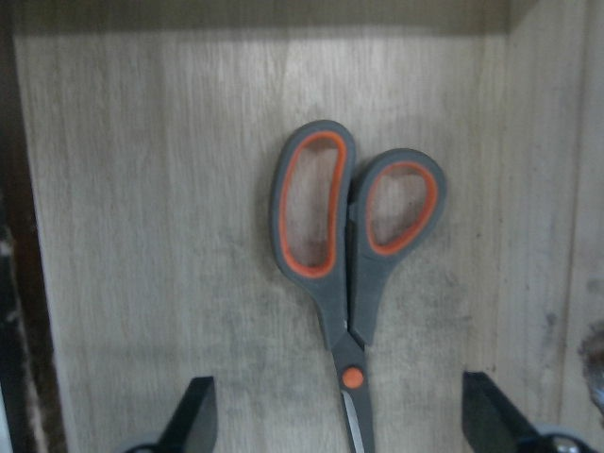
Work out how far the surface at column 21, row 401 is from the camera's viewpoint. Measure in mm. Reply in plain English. From where the picture was taken, the surface at column 21, row 401 is about 125 mm away.
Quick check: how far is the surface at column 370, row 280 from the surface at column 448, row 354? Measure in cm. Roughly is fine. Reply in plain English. The distance separating the surface at column 370, row 280 and the surface at column 448, row 354 is roughly 6 cm.
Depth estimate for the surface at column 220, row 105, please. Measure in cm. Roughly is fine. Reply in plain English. In camera coordinates, the surface at column 220, row 105 has a depth of 19 cm.
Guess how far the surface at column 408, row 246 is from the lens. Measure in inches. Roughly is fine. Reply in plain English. The z-distance from the camera to the surface at column 408, row 246 is 8 in.
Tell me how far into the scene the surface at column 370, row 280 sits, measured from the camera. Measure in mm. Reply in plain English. In this image, the depth of the surface at column 370, row 280 is roughly 199 mm.
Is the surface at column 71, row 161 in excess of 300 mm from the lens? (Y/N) N
